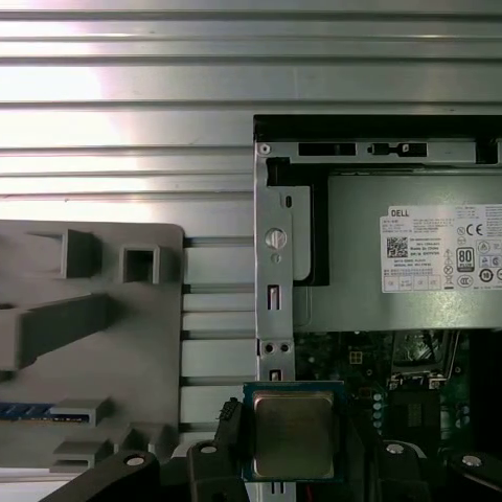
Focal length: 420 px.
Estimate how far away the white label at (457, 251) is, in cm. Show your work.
Physical size: about 4.1 cm
Opposite edges: (456, 206), (458, 290)
Size in pixels = sqrt((458 - 456)^2 + (290 - 206)^2) = 84 px
Distance from the camera = focal length * physical size / size in pixels = 420 * 4.1 / 84 = 20.5 cm
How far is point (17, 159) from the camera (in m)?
0.355
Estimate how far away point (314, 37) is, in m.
0.364
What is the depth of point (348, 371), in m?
0.341
